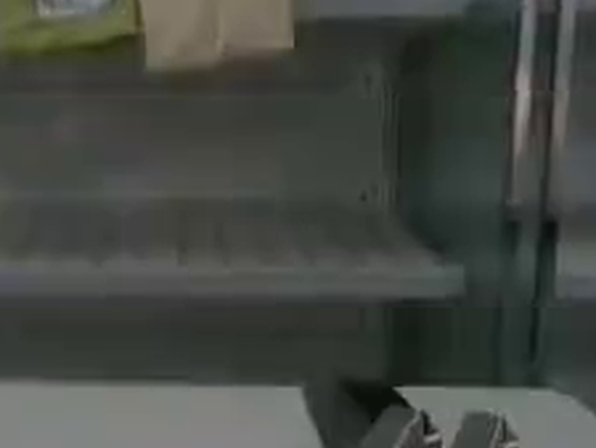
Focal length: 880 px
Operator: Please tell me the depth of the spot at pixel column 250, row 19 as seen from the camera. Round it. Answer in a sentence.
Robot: Looking through the camera, the spot at pixel column 250, row 19 is about 110 centimeters away.
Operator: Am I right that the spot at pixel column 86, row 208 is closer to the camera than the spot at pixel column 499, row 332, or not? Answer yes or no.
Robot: no
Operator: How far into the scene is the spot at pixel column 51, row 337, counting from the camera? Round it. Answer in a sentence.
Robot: The z-distance from the camera to the spot at pixel column 51, row 337 is 150 centimeters.
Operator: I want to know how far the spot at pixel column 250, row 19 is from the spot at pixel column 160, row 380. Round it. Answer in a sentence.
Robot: The spot at pixel column 160, row 380 lies at a distance from the spot at pixel column 250, row 19 of about 71 centimeters.
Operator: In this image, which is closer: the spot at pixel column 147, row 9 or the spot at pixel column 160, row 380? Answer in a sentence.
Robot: Of the spot at pixel column 160, row 380 and the spot at pixel column 147, row 9, the one nearer the lens is the spot at pixel column 147, row 9.
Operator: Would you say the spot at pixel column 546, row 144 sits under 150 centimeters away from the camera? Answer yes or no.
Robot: yes
